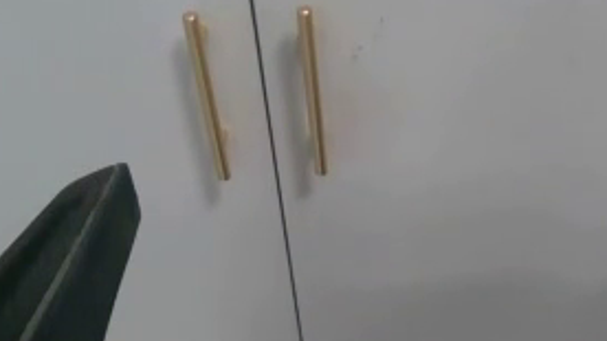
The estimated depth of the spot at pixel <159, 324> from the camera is 29.3 inches.
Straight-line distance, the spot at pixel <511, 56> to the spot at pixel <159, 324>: 17.4 inches.
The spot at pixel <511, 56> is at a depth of 21.8 inches.
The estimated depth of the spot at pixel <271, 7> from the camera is 20.7 inches.
